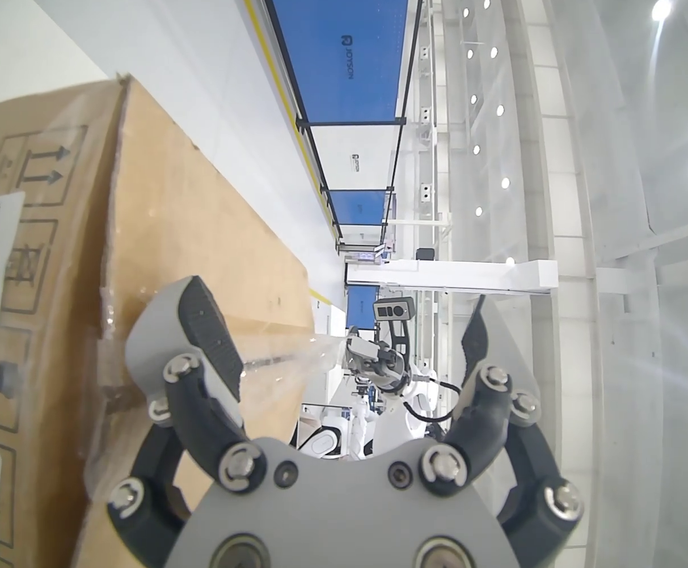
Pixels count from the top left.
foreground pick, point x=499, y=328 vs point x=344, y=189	point x=499, y=328
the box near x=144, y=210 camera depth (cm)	11
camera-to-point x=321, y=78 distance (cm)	238
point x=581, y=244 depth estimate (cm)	473
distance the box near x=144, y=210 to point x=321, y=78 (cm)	292
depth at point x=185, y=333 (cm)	8
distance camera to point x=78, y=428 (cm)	9
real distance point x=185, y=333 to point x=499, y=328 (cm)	10
